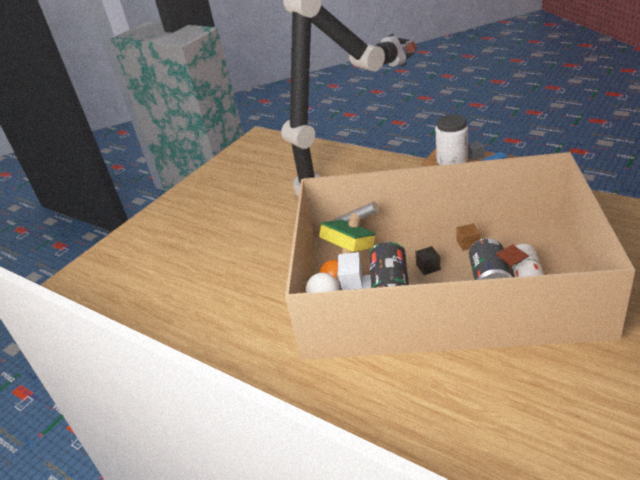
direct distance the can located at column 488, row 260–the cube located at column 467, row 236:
0.13 m
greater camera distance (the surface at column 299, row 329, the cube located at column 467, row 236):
the cube located at column 467, row 236
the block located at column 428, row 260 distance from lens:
1.32 m
